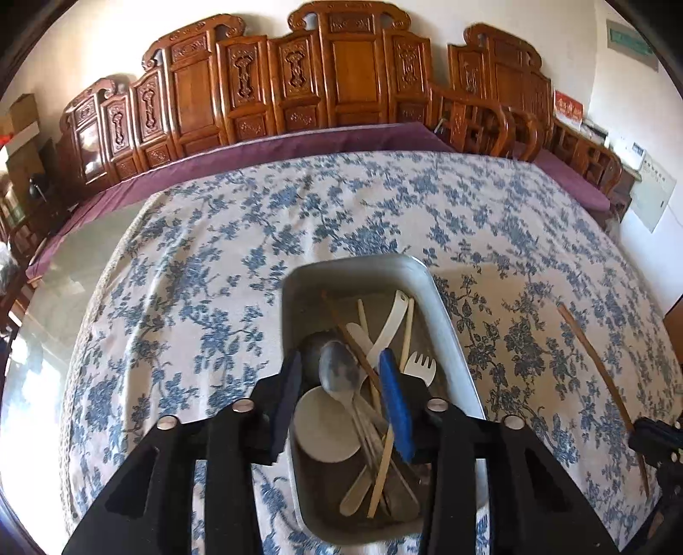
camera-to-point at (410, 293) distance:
24.6 cm.
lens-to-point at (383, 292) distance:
25.4 cm.
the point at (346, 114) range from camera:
94.2 cm.
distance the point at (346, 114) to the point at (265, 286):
100.5 cm.
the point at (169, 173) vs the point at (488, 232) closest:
The point at (488, 232).
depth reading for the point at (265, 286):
27.7 cm.
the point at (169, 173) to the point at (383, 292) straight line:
104.5 cm.
